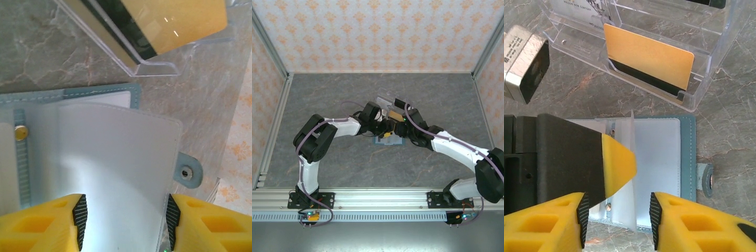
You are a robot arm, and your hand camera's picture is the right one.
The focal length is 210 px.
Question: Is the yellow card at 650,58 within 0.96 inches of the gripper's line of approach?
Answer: No.

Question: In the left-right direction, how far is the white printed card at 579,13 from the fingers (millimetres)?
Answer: 42 millimetres left.

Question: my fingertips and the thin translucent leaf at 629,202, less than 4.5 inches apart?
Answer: Yes.

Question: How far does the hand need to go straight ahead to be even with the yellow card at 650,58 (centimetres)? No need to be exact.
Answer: 11 centimetres.

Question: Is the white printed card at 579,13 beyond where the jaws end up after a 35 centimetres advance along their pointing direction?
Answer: No.

